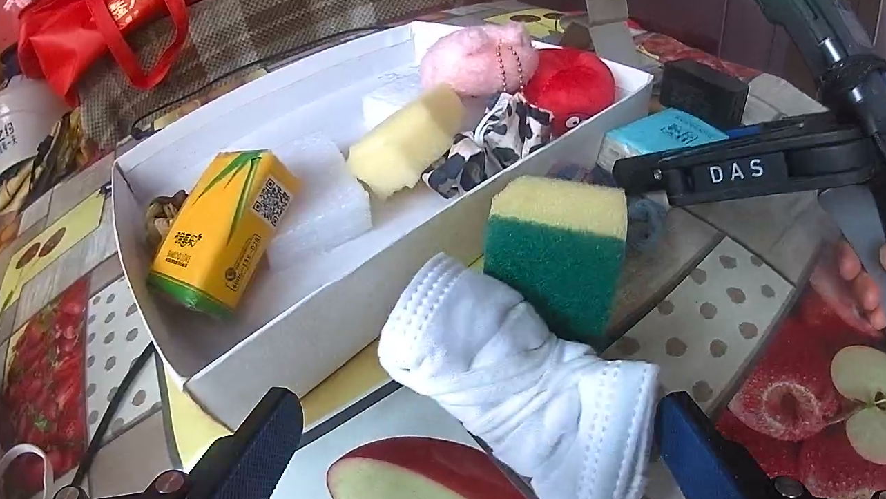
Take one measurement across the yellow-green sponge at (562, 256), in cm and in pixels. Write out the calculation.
Real span ~ 3.9 cm
Edges: (484, 238), (622, 271)
Span in pixels = sqrt((622 - 484)**2 + (271 - 238)**2) = 142 px
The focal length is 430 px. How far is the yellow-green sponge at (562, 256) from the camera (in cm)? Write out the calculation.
Distance from the camera = focal length * real span / span in pixels = 430 * 3.9 / 142 = 11.8 cm
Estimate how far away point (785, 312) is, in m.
0.154
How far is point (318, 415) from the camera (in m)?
0.136
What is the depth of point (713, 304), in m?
0.161
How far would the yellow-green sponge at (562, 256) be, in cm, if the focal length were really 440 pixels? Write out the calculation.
Distance from the camera = focal length * real span / span in pixels = 440 * 3.9 / 142 = 12.1 cm
